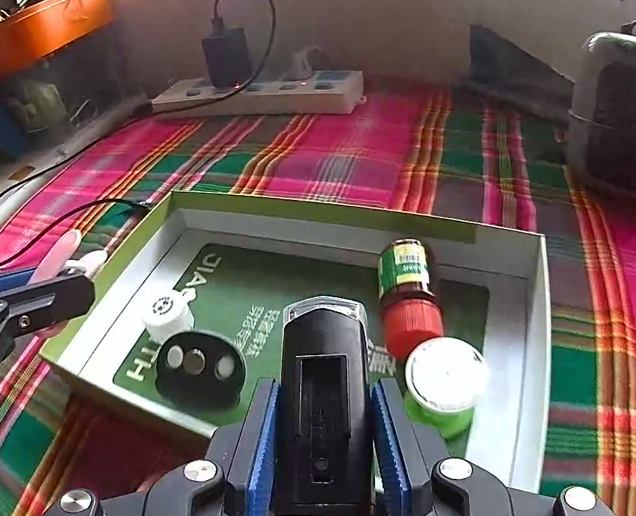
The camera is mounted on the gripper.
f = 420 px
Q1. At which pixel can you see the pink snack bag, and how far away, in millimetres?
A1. I can't spot any pink snack bag.

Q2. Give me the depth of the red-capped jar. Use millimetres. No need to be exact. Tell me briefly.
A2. I'd say 190 mm.

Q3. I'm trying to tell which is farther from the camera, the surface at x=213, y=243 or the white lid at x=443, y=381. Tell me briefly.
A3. The surface at x=213, y=243, I'd say.

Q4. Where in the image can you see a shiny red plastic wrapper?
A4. I can't spot any shiny red plastic wrapper.

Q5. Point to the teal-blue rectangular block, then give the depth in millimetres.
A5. I can't find the teal-blue rectangular block in this picture.

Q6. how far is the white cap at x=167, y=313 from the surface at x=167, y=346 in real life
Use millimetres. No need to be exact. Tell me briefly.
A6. roughly 25 mm

